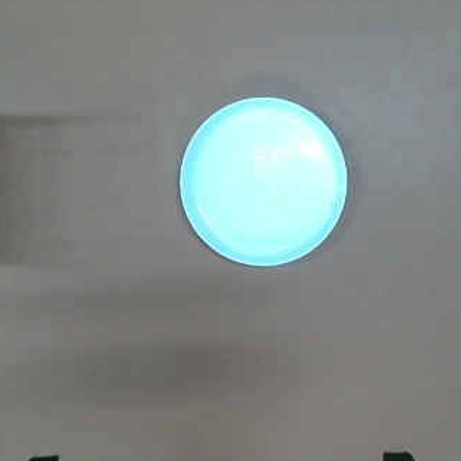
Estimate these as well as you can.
Question: Let's figure out how wide the plate @ (262,181) is. Answer in cm. Roughly is fine. Just the number.
Answer: 19

Question: I want to know how far the plate @ (262,181) is from the camera. Answer in cm. Roughly is fine. Just the number.
Answer: 62

